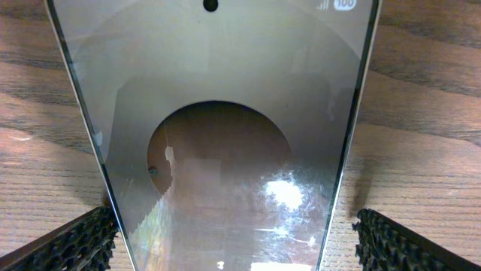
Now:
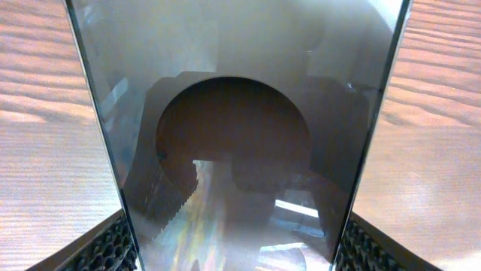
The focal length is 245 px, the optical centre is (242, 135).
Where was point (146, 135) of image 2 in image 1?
moved
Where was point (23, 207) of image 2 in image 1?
out of view
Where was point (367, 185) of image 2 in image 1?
out of view
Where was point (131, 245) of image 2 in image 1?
on the gripper
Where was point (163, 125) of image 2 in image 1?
moved
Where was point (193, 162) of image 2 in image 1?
moved
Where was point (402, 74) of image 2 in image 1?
out of view
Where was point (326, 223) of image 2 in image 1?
moved
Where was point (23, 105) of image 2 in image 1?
out of view
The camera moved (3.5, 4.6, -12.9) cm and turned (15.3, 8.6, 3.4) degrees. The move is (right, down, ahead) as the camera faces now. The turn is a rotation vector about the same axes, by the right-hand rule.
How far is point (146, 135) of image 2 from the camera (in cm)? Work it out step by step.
In image 1: it moved, so can't triangulate
Depth ≈ 7.2 cm
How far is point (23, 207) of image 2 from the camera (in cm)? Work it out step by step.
In image 1: out of view, so can't triangulate
Depth ≈ 20.0 cm
